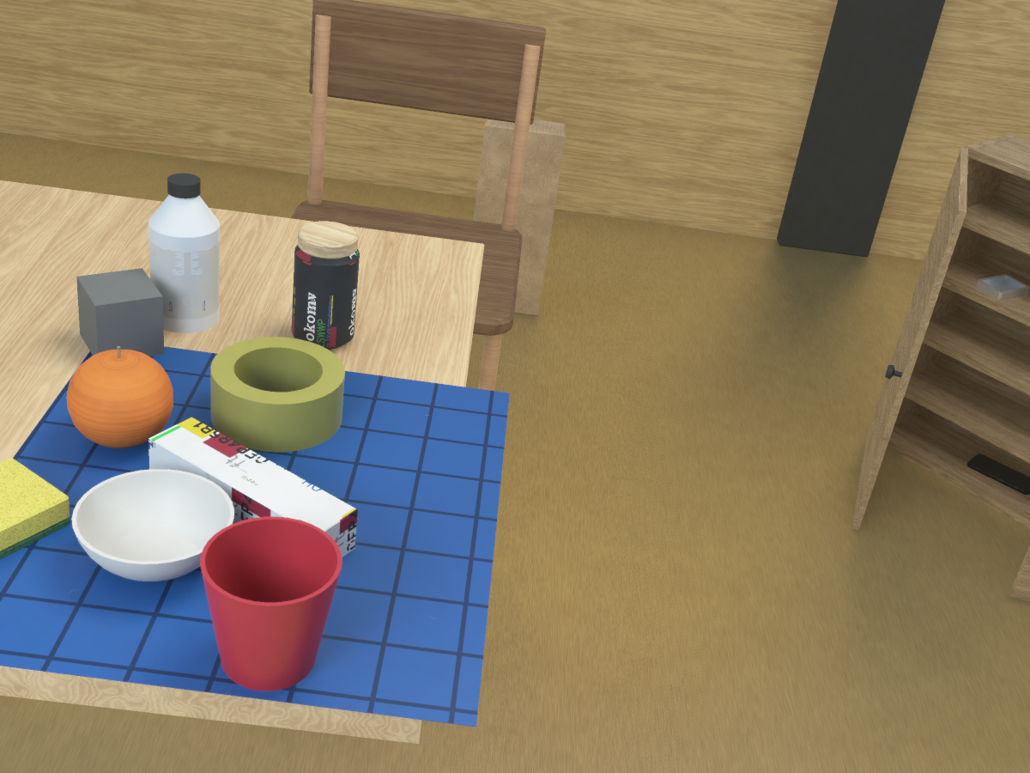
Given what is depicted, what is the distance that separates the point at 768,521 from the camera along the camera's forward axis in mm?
2458

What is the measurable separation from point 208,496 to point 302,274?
0.300 m

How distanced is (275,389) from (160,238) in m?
0.182

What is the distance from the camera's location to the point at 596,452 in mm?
2596

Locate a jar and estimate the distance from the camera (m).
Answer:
(325, 283), 1.155 m

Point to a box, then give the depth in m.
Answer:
(251, 480), 0.936 m

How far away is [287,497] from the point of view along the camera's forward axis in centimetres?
92.3

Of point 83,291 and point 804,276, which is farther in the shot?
point 804,276

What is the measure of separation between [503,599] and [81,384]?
4.193 ft

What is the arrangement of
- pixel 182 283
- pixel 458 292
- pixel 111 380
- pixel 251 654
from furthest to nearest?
pixel 458 292
pixel 182 283
pixel 111 380
pixel 251 654

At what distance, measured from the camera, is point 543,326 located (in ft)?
10.025

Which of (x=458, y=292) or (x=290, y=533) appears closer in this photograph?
(x=290, y=533)

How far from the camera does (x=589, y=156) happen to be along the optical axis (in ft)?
11.934

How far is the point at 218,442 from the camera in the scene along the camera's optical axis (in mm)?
973

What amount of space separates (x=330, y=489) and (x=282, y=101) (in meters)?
2.802

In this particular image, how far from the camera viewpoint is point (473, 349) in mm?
2912

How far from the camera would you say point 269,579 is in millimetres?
841

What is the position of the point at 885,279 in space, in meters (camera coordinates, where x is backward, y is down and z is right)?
(-3.586, -0.313, 1.083)

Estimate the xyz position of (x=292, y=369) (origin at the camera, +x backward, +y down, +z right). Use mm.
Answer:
(-1107, -15, -201)
